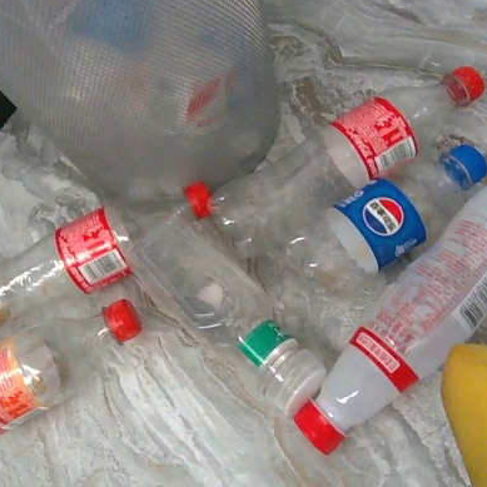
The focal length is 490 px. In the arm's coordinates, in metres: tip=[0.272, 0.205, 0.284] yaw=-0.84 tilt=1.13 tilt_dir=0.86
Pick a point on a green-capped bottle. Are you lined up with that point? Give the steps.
Green-capped bottle: pixel (269, 343)
Spot straight below the gripper: below the image
Offset right in the image ≈ -0.021 m
Offset up in the image ≈ 0.086 m
Image right, in the arm's axes = (cos(yaw), sin(yaw)) = (cos(-0.84), sin(-0.84)) = (0.667, -0.745)
Image up, in the arm's axes = (-sin(yaw), cos(yaw)) = (0.745, 0.667)
Move = offset right × image right + offset up × image up = -0.021 × (0.667, -0.745) + 0.086 × (0.745, 0.667) = (0.050, 0.073) m
New position = tip + move = (0.272, 0.205) + (0.050, 0.073) = (0.322, 0.278) m
Length of the move = √(0.050² + 0.073²) = 0.088 m
Lined up (within 0.02 m)? 0.088 ≥ 0.02, so no
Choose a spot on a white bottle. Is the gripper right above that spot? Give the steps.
White bottle: pixel (430, 312)
Spot straight below the gripper: below the image
Offset right in the image ≈ 0.078 m
Offset up in the image ≈ 0.090 m
Image right, in the arm's axes = (cos(yaw), sin(yaw)) = (cos(-0.84), sin(-0.84)) = (0.667, -0.745)
Image up, in the arm's axes = (-sin(yaw), cos(yaw)) = (0.745, 0.667)
Move = offset right × image right + offset up × image up = 0.078 × (0.667, -0.745) + 0.090 × (0.745, 0.667) = (0.119, 0.002) m
New position = tip + move = (0.272, 0.205) + (0.119, 0.002) = (0.391, 0.207) m
Length of the move = √(0.119² + 0.002²) = 0.119 m
Lined up (within 0.02 m)? 0.119 ≥ 0.02, so no
